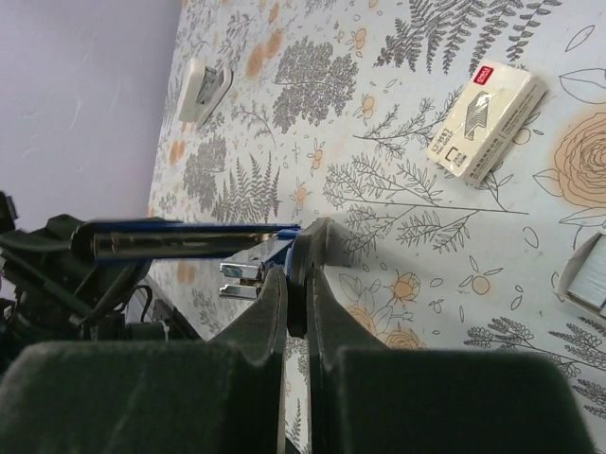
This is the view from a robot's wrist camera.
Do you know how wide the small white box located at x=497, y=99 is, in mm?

32 mm

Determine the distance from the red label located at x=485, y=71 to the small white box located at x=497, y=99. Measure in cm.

1.9 cm

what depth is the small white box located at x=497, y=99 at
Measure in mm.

170 mm

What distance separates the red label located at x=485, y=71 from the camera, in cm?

17.8 cm

